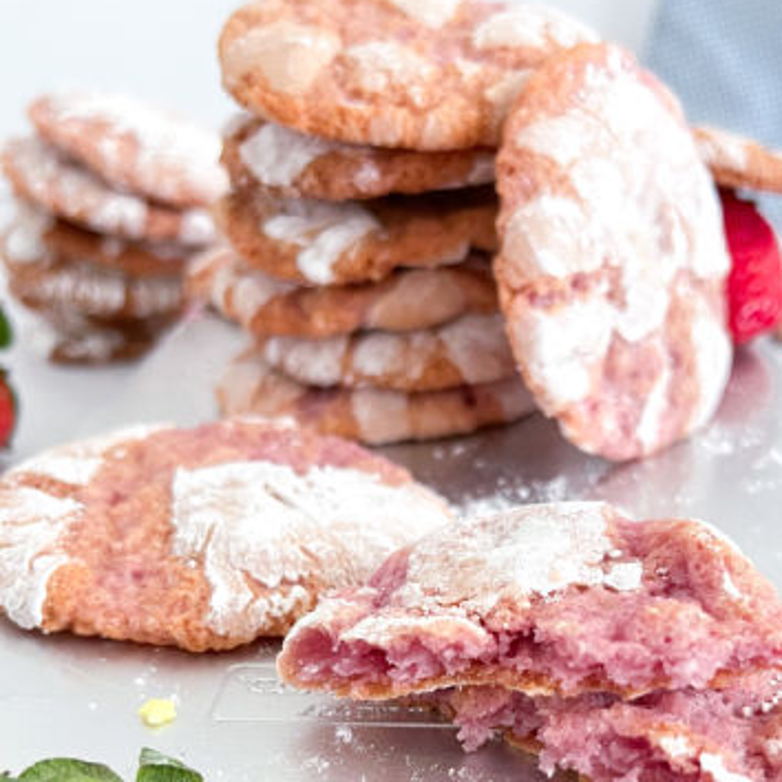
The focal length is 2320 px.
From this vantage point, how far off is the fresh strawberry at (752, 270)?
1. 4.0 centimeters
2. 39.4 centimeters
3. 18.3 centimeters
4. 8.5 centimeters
2
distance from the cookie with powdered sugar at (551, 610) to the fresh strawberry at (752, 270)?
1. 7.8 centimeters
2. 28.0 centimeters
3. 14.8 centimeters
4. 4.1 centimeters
3
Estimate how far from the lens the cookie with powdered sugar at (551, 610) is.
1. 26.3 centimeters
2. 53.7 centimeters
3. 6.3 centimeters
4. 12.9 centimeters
1
